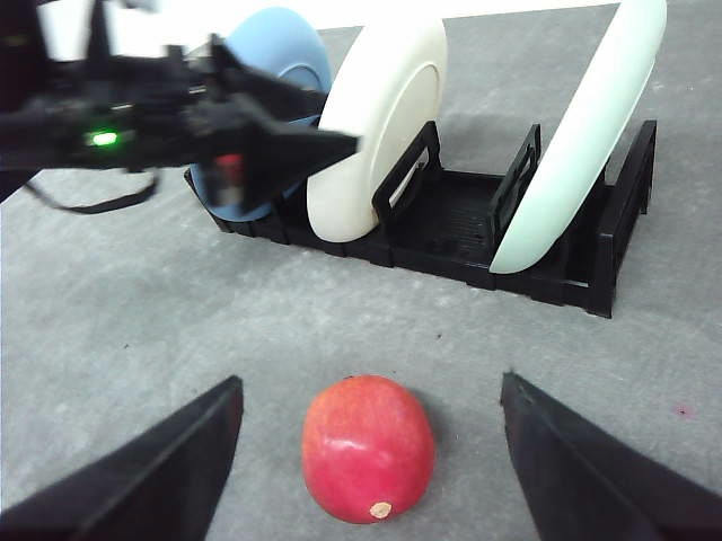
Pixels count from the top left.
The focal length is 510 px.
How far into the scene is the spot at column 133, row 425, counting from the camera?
0.411 meters
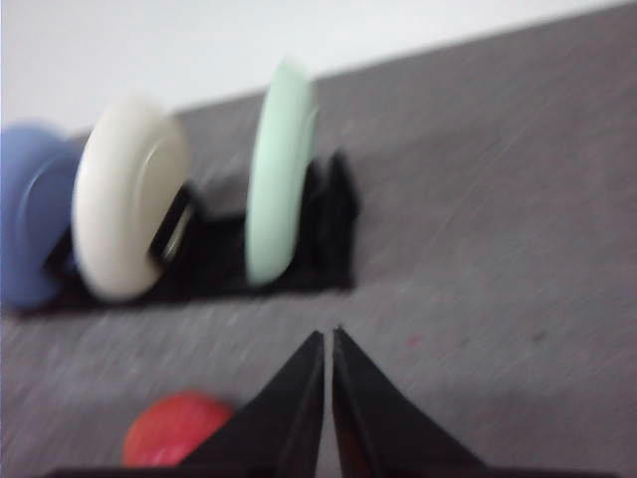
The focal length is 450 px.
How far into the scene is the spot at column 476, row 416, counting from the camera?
0.301 meters
